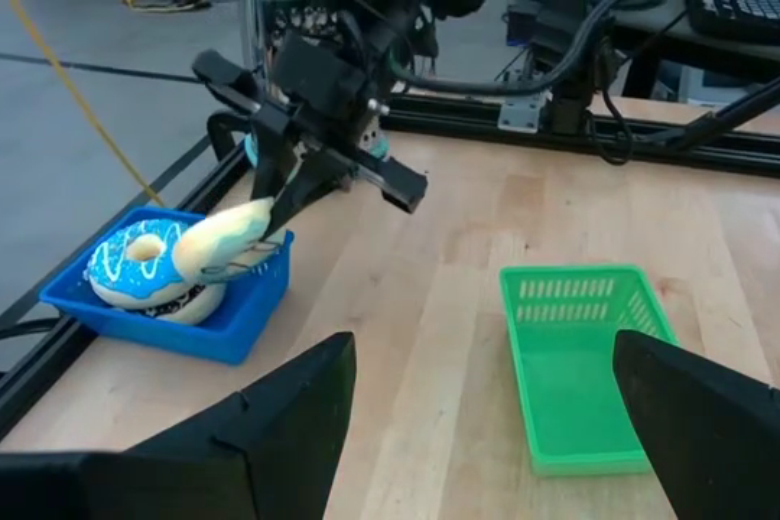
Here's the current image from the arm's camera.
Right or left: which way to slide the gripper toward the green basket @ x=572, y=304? For the green basket @ x=572, y=304, it's right.
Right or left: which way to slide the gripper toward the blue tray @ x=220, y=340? For the blue tray @ x=220, y=340, it's left.
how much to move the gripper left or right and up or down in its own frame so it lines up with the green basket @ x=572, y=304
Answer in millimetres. Go 97 millimetres right and 106 millimetres down.
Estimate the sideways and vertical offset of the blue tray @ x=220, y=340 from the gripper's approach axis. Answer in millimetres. Shift 167 millimetres left and 108 millimetres down.
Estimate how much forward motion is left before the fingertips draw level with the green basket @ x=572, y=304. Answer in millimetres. 252 millimetres in the pointing direction.
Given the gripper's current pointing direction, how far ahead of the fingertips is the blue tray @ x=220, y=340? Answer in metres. 0.195 metres or so.
